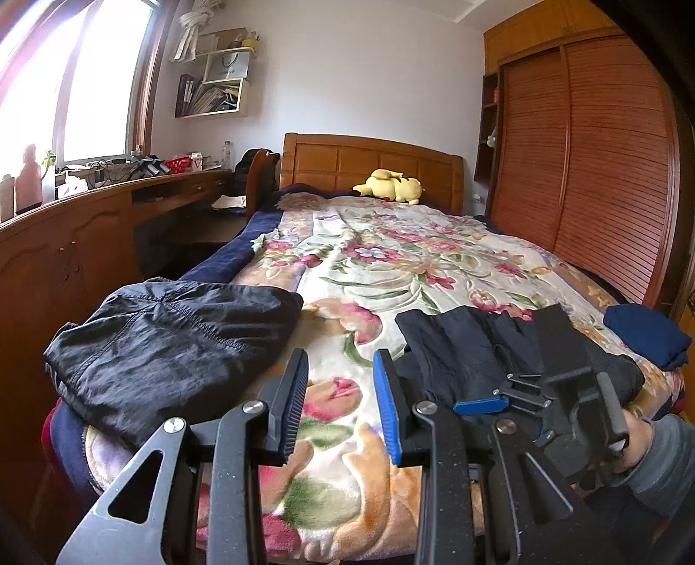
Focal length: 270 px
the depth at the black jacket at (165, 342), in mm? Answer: Roughly 261 millimeters.
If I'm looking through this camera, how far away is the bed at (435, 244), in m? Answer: Approximately 1.052 meters.
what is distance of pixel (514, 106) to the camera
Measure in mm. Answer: Its depth is about 1203 millimeters.
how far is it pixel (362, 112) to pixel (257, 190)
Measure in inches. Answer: I get 45.0 inches.
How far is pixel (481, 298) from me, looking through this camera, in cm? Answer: The depth is 61.4 centimeters.
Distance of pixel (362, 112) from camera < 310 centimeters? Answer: yes
